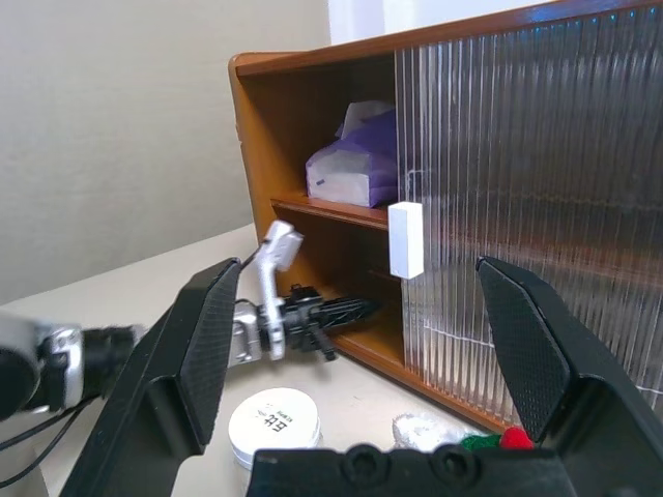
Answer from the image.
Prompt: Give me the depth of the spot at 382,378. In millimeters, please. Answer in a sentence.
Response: The camera is 392 mm from the spot at 382,378.

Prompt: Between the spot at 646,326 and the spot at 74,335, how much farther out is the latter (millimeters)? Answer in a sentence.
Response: The spot at 74,335 is farther by 88 mm.

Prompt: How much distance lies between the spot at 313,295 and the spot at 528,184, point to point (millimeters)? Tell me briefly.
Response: Straight line: 232 mm.

